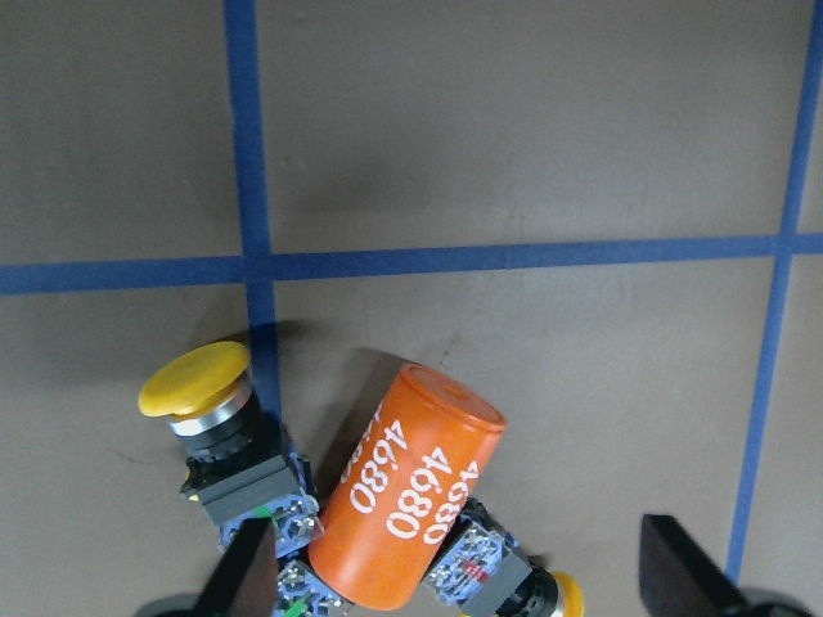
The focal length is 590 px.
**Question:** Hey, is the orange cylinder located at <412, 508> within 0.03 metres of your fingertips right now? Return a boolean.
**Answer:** false

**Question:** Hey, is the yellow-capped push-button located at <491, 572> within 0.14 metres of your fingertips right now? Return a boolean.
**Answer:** true

